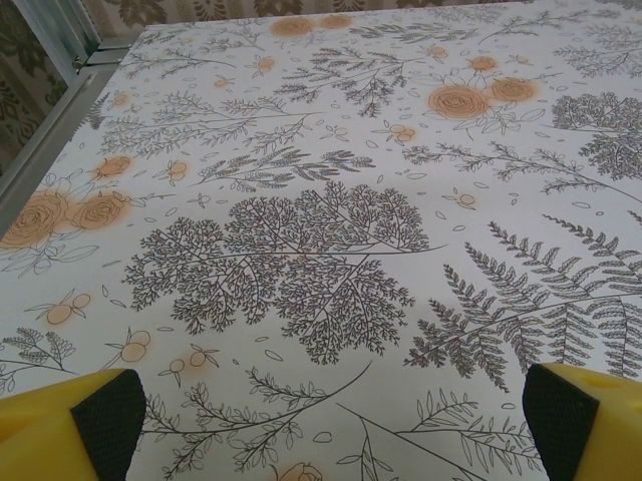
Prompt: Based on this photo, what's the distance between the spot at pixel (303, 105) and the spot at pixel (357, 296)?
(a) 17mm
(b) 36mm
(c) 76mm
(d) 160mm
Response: (d) 160mm

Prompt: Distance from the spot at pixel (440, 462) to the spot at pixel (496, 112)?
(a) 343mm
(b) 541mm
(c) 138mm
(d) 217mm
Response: (d) 217mm

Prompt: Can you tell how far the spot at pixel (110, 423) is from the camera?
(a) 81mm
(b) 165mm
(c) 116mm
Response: (a) 81mm

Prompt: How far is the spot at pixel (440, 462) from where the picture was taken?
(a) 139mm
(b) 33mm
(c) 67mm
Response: (a) 139mm

